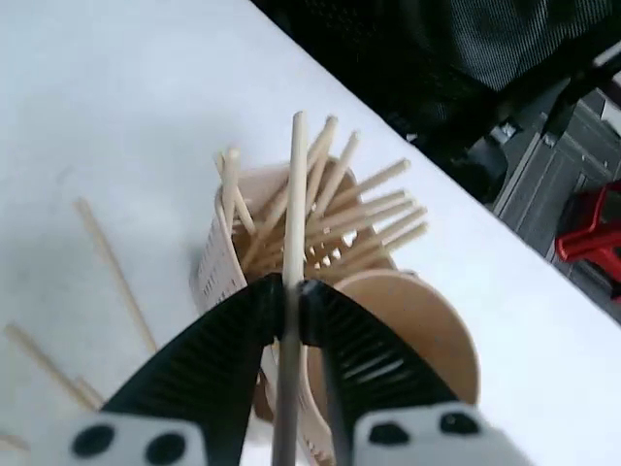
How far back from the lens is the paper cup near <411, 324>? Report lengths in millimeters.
220
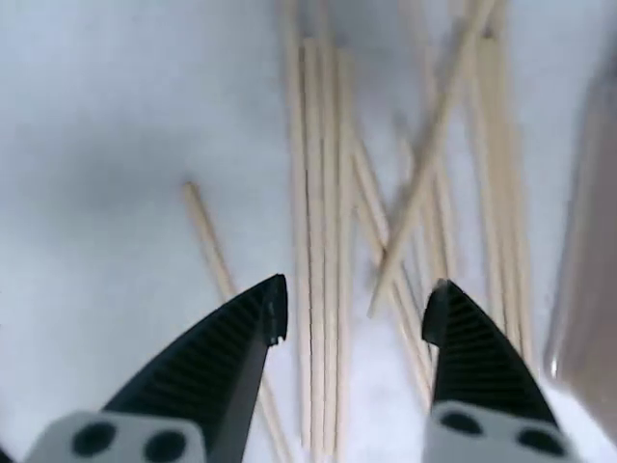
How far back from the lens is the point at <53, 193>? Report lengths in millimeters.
176
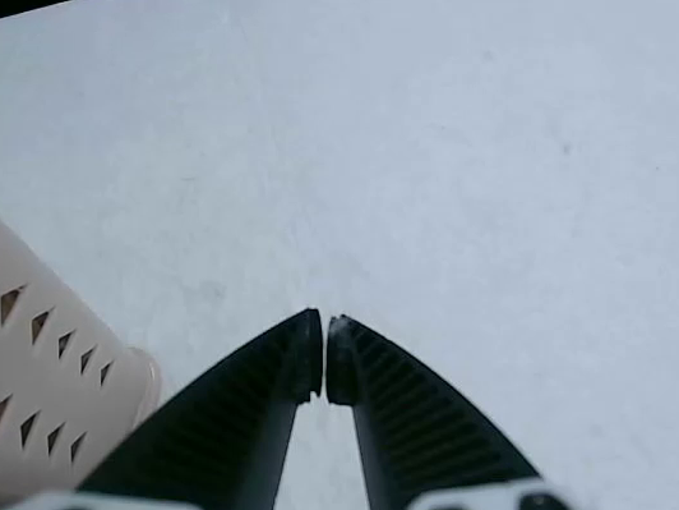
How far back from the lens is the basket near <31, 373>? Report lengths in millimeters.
169
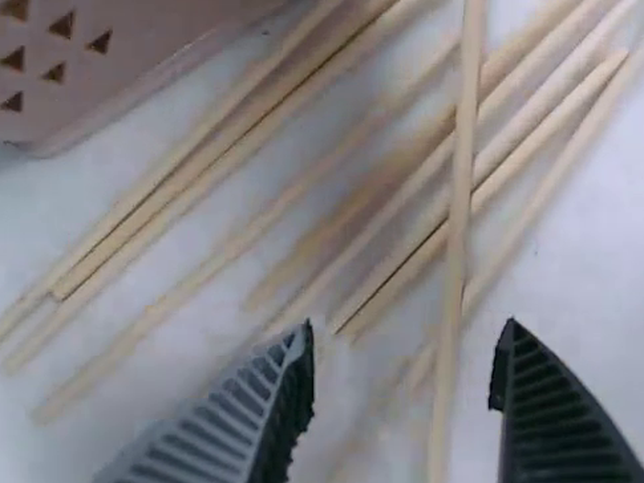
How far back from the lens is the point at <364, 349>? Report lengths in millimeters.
181
